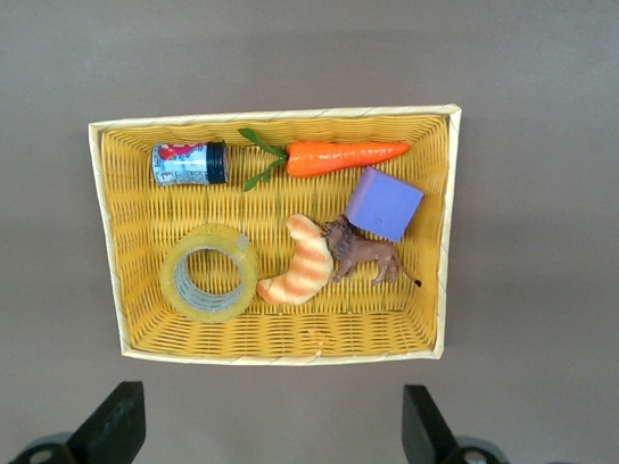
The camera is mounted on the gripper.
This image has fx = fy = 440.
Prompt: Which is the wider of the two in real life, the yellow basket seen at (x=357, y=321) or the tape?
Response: yellow basket

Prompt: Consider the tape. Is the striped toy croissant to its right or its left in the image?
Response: right

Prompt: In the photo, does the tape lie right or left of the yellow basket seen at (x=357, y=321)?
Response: left

